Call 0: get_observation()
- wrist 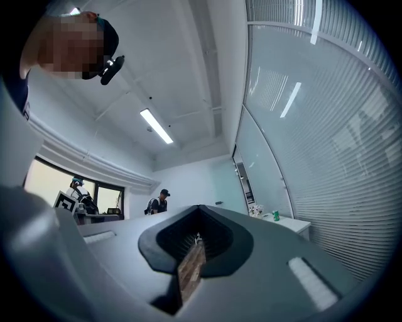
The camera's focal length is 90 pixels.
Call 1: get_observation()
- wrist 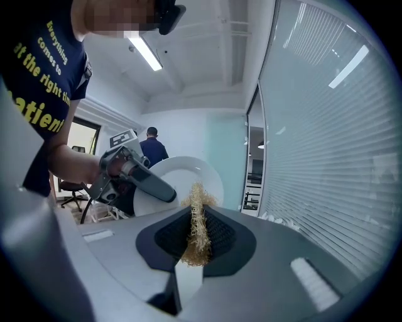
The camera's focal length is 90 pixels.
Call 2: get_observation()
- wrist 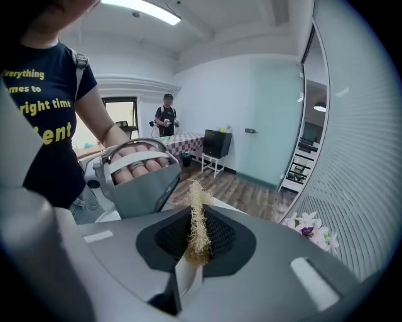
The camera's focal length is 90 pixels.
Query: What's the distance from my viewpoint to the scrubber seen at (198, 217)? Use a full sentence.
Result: Along the camera's viewing axis, the scrubber seen at (198, 217) is 9 cm out.
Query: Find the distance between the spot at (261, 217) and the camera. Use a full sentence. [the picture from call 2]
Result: The camera is separated from the spot at (261, 217) by 107 cm.
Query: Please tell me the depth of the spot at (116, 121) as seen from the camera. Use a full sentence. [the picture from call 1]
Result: The distance from the camera to the spot at (116, 121) is 195 cm.
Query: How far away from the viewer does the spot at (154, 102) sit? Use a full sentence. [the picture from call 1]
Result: The photo places the spot at (154, 102) at a depth of 268 cm.
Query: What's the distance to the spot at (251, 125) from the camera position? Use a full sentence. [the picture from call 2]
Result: The camera is separated from the spot at (251, 125) by 154 cm.
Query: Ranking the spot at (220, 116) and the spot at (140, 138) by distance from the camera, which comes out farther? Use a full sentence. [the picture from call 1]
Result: Of the spot at (220, 116) and the spot at (140, 138), the one sitting further away is the spot at (140, 138).
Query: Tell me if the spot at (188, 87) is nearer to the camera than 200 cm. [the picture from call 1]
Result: No.
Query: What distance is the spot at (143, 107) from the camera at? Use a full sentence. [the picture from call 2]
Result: From the lens, the spot at (143, 107) is about 217 cm away.
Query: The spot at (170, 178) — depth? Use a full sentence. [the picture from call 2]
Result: Seen from the camera, the spot at (170, 178) lies at a depth of 10 cm.
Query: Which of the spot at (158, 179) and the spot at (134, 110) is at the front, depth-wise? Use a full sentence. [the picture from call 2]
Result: Of the spot at (158, 179) and the spot at (134, 110), the shallower in depth is the spot at (158, 179).
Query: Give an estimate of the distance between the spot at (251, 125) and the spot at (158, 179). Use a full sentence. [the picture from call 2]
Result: As the crow flies, the spot at (251, 125) to the spot at (158, 179) is 185 cm.
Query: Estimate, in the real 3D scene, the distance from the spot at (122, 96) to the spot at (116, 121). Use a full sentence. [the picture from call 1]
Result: The actual distance between the spot at (122, 96) and the spot at (116, 121) is close to 76 cm.
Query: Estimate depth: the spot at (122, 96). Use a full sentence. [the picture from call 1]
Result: Along the camera's viewing axis, the spot at (122, 96) is 193 cm out.
